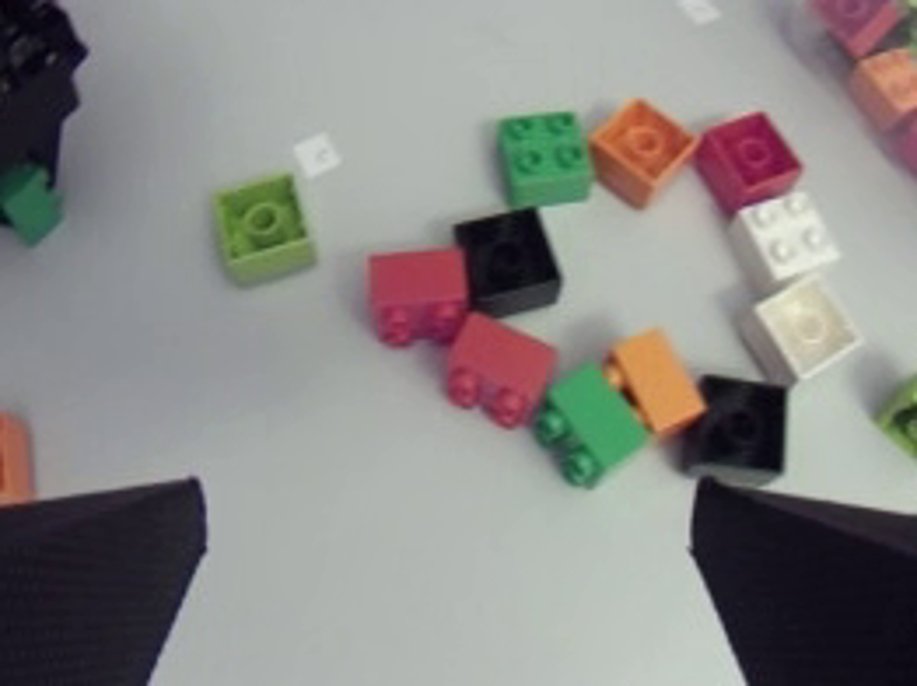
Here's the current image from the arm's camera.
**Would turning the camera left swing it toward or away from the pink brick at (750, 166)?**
away from

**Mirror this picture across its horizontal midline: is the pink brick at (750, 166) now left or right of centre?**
right

